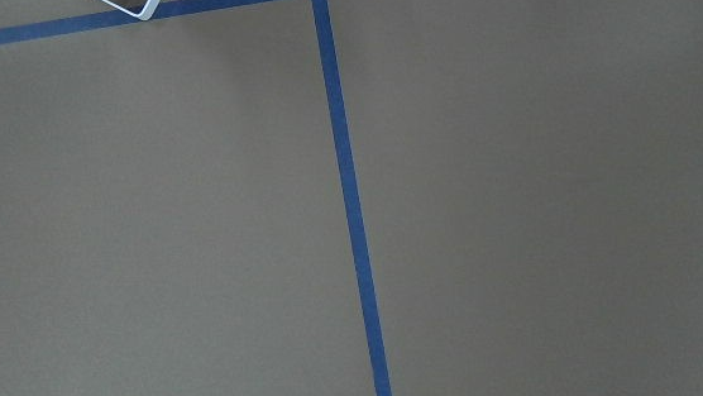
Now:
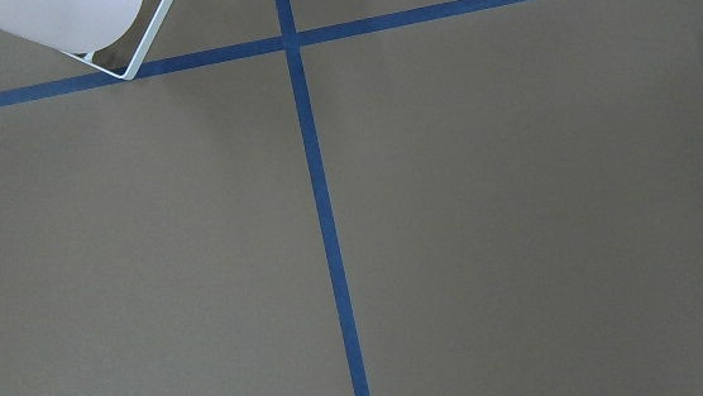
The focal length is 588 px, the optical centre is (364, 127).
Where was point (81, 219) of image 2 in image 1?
[91, 164]
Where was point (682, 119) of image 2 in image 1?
out of view
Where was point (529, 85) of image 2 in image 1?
[566, 43]
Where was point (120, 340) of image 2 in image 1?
[129, 291]
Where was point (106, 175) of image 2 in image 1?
[119, 119]
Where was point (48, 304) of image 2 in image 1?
[55, 250]
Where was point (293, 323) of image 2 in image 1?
[309, 280]
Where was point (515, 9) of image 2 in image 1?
out of view
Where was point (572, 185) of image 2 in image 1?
[605, 150]
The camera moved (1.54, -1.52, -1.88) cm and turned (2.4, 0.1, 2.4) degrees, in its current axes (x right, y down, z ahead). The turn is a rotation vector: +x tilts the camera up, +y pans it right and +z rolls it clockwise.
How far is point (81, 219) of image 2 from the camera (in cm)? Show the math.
In image 1: (91, 164)
Lens distortion: small
Without the rotation = (91, 164) rotated by (-2.4, -0.1, -2.4) degrees = (91, 200)
Parallax in y = 200 - 219 = -19 px
Pixels from centre = 200 - 127 = 73 px
Depth = (focal length * move down - pixels from centre * move ahead) / parallax = (588 * (-1.52) - 73 * (-1.88)) / (-19) = (-893.76 - (-137.24)) / (-19) = -756.52 / (-19) = 39.8 cm
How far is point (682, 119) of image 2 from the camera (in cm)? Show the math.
In image 1: out of view, so can't triangulate
Depth by eye ≈ 40.6 cm
